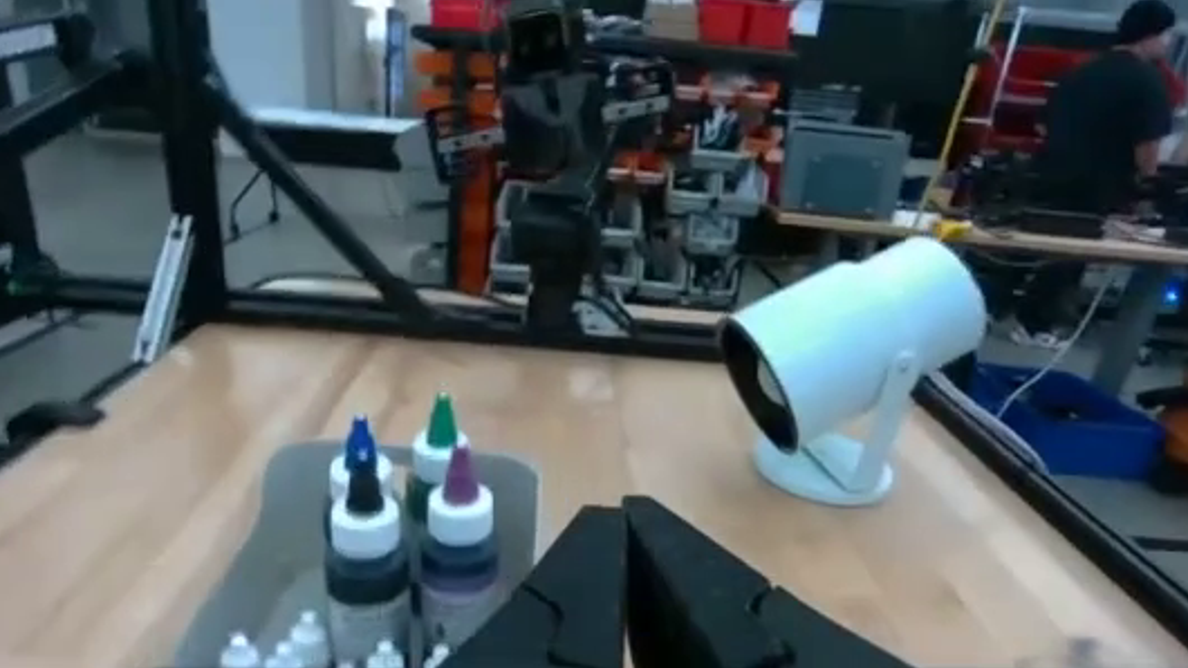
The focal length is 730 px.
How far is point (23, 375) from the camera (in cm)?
243.2
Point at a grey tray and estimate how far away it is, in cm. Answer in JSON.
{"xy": [270, 586], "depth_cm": 36.8}
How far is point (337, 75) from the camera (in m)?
4.257
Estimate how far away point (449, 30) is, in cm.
236.6
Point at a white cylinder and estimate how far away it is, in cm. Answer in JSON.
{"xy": [812, 346], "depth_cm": 46.7}
